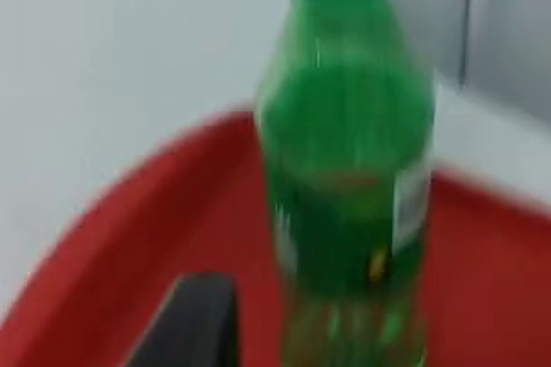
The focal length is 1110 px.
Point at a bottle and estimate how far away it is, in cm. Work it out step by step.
Location: (345, 99)
Edge pixels: (265, 158), (426, 158)
Size in the image = 426 - 265 = 161 px
Physical size ≈ 5.6 cm
Distance = focal length × physical size / size in the image = 1110 × 5.6 / 161 = 38.6 cm
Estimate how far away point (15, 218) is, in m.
0.591
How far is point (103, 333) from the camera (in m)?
0.509
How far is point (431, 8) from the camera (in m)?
0.645
